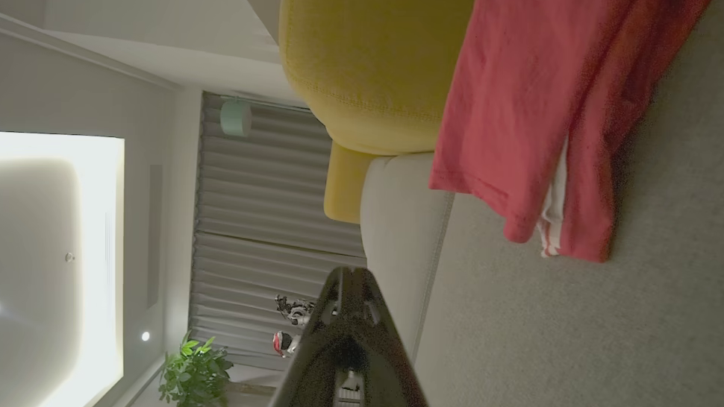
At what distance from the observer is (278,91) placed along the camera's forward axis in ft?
9.32

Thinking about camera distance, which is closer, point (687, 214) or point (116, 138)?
point (687, 214)

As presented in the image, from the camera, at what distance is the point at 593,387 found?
0.18 metres

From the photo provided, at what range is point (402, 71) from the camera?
590mm

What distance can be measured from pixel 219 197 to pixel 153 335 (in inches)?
66.52

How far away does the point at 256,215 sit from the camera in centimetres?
391.1

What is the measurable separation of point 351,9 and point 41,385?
3.33 metres

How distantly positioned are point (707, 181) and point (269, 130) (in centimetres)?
389.5

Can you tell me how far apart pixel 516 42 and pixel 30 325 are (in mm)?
3262

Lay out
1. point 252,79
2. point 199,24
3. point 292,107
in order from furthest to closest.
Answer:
point 292,107 → point 252,79 → point 199,24

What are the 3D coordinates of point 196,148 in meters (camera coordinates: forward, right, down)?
(3.787, -1.692, -0.558)

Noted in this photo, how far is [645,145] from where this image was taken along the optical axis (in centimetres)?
18.6

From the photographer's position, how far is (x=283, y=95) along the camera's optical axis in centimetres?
303.5

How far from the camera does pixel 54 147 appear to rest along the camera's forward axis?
2351 mm

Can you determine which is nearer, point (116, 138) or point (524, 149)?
point (524, 149)

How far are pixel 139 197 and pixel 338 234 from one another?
193.7 centimetres

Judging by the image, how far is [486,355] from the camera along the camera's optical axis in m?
0.28

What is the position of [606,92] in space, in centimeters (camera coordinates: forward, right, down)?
(17.7, 11.2, -5.0)

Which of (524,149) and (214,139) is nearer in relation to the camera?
(524,149)

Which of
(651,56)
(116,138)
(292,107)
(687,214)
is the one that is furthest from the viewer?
(292,107)

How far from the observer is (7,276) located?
6.912ft

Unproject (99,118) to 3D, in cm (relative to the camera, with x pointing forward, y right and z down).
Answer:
(271.5, -194.6, -63.6)

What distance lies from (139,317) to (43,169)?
6.055 feet
